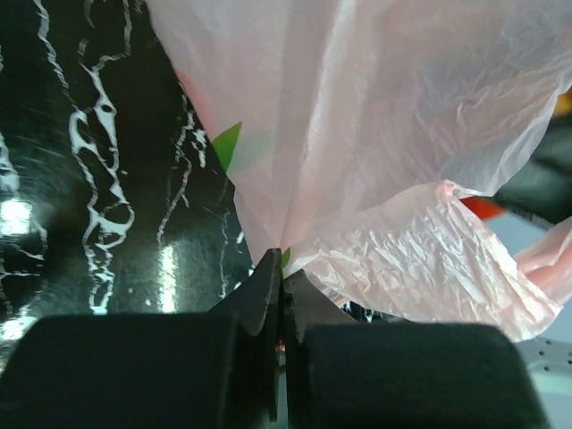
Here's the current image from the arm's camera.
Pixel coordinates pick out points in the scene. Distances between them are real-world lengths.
Judging from the image, how far is the spot at (127, 123) from the spot at (201, 294)? A rough figure will do. Answer: around 127 mm
Say the depth of the spot at (13, 248). A rough figure will do. Answer: around 168 mm
Taking depth into account, what's the distance between the spot at (224, 415) and the spot at (132, 273)? A rough figure will do. Answer: around 203 mm
need distance the spot at (13, 248) to the spot at (540, 202)
A rough figure will do. Answer: around 251 mm
What's the front-to-back distance from the spot at (224, 415) to the spot at (127, 123), relative to the camera? A rough figure will do. Answer: around 177 mm
Find the distance between the spot at (201, 294) and the camera. A rough figure will do. Answer: around 255 mm
At what distance from the camera does the spot at (17, 179) appear? A rough figure will do. Answer: around 169 mm
Tell me the distance between the camera and the spot at (132, 273). A rough figure will do. Answer: around 215 mm
